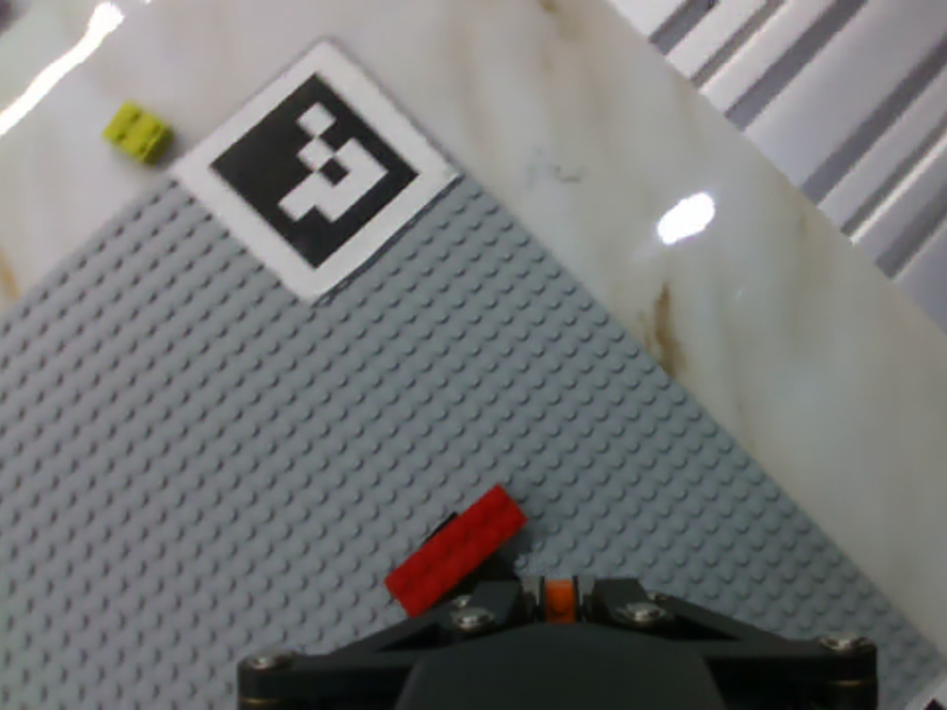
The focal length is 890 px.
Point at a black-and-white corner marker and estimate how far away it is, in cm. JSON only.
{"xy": [316, 170], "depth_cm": 31.0}
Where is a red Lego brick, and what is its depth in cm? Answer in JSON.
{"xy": [492, 521], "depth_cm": 29.4}
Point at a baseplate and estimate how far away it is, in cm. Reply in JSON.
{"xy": [219, 440], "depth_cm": 29.9}
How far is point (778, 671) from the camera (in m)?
0.123
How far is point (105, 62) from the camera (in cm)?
30.7
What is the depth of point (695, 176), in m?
0.332
